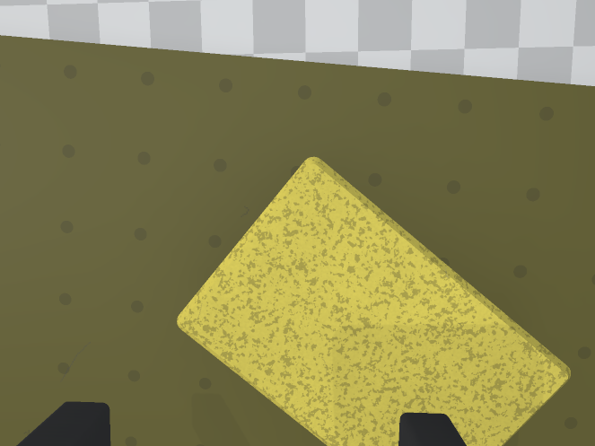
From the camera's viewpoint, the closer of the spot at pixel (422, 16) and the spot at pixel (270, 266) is the spot at pixel (270, 266).
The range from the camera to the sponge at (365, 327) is 0.113m.
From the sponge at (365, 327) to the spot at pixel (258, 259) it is 0.035m.
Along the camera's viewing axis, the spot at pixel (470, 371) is 0.113m out.
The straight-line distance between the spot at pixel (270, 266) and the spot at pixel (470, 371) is 0.063m.
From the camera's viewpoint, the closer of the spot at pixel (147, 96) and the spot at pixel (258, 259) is the spot at pixel (258, 259).
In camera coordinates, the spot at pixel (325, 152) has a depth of 0.135m.
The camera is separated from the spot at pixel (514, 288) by 0.138m.
